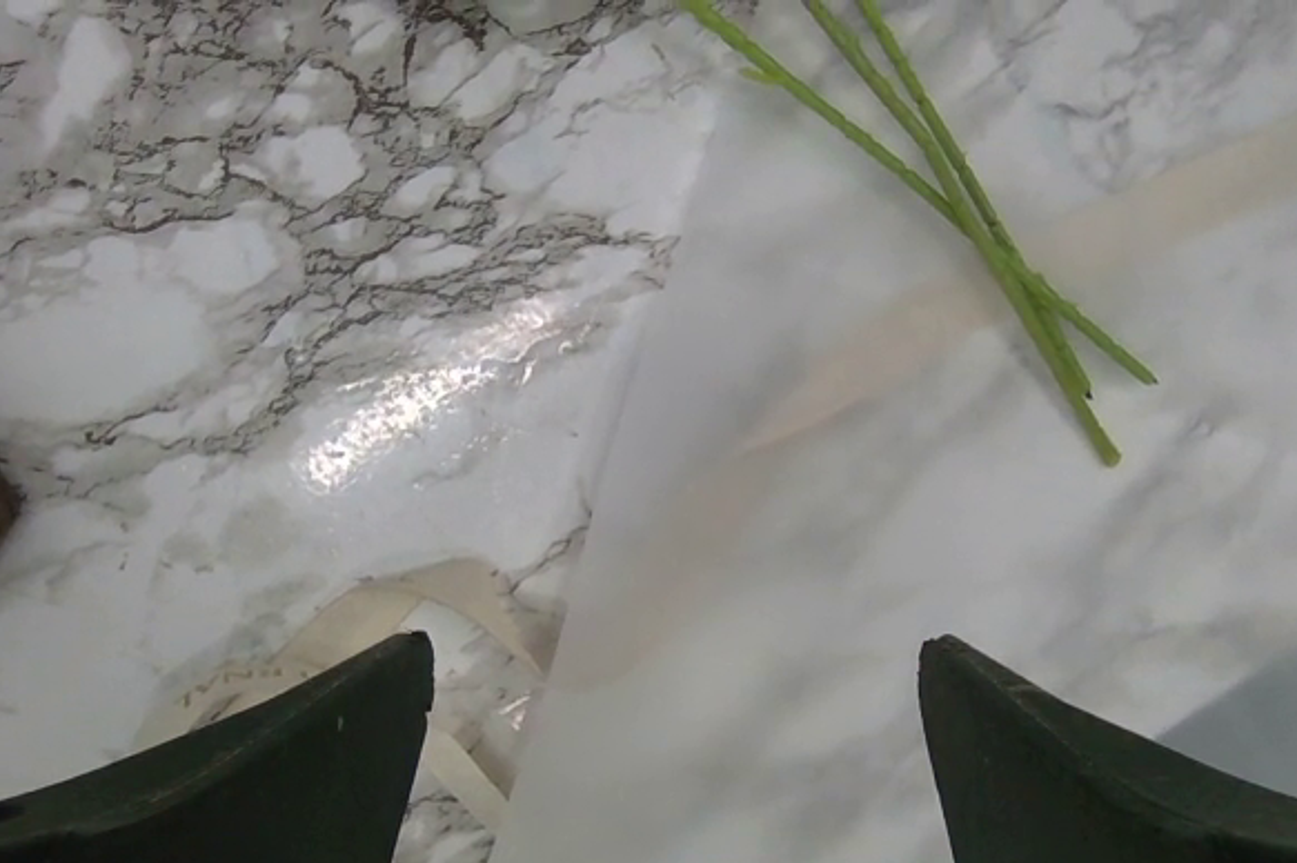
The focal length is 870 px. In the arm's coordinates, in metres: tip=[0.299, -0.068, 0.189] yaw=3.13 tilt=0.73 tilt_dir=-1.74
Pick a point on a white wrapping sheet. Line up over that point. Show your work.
White wrapping sheet: pixel (853, 477)
Spot straight below the gripper: (624, 523)
Error right in the picture ≈ 0.085 m
Error up in the picture ≈ 0.016 m
Picture right, in the arm's axes = (cos(yaw), sin(yaw)) = (cos(3.13), sin(3.13)) = (-1.000, 0.012)
Picture up, in the arm's axes = (-sin(yaw), cos(yaw)) = (-0.012, -1.000)
Move = error right · picture right + error up · picture up = 0.085 · (-1.000, 0.012) + 0.016 · (-0.012, -1.000) = (-0.085, -0.015) m
New position = tip + move = (0.299, -0.068) + (-0.085, -0.015) = (0.214, -0.083) m
Distance to move = √((-0.085)² + (-0.015)²) = 0.086 m
Lined up to begin with (within 0.02 m)? 0.086 ≥ 0.02, so no
